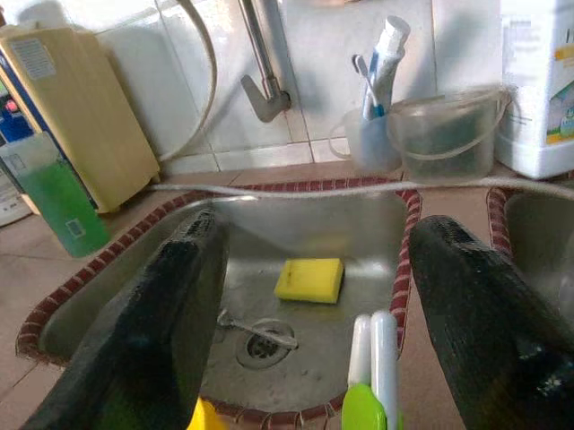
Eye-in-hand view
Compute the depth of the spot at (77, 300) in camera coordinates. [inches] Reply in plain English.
Depth: 18 inches.
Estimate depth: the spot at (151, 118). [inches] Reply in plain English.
It's 26 inches away.
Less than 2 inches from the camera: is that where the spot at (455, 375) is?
No.
